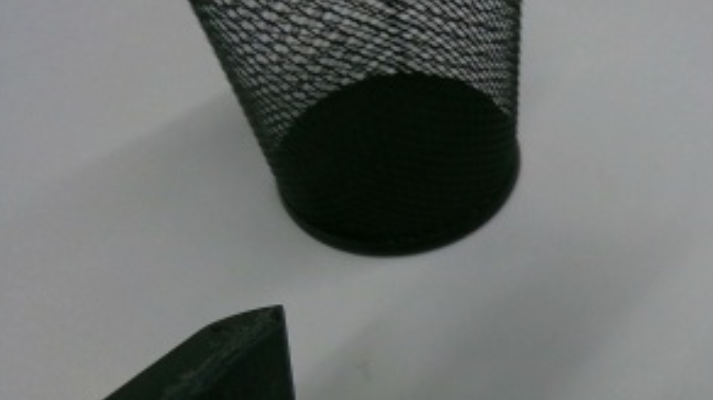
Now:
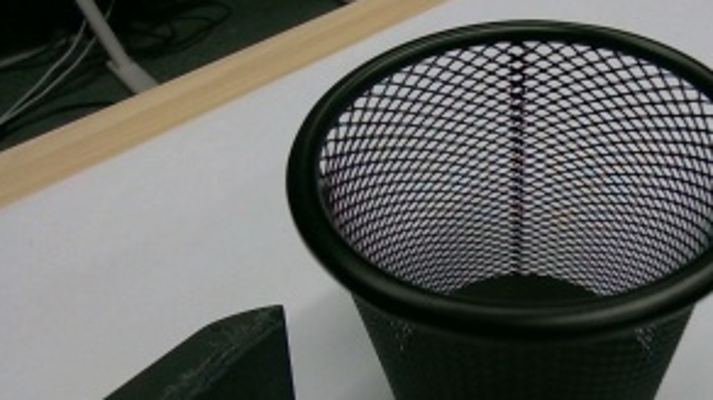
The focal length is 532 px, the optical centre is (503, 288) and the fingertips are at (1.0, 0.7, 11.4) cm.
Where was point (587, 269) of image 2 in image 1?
[468, 65]
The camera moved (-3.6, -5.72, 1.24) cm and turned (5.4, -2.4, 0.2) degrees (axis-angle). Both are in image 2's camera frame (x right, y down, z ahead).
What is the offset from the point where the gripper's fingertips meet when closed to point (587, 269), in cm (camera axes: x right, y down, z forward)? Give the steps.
Match in image 1: (468, 65)
Lens distortion: small
With the camera's turn undone = (468, 65) rotated by (-5.4, 2.4, -0.2) degrees = (490, 122)
Disparity in y = 122 − 269 = -147 px
Pixels from centre = 122 − 288 = -166 px
Depth = (focal length × move down − pixels from centre × move ahead) ÷ disparity = (532 × (-5.72) − (-166) × 1.24) ÷ (-147) = (-3043.04 − (-205.84)) ÷ (-147) = -2837.2 ÷ (-147) = 19.3 cm
Right of the camera = (x − centre x) × depth ÷ focal length = (587 − 503) × 19.3 ÷ 532 = 3.0 cm
Down from the camera = (y − centre y) × depth ÷ focal length = (269 − 288) × 19.3 ÷ 532 = -0.7 cm
Offset = (right, down, depth) − fingertips = (3.0, -0.7, 19.3) − (1.0, 0.7, 11.4) = (2.0, -1.4, 7.9) cm
Between the fingers? no
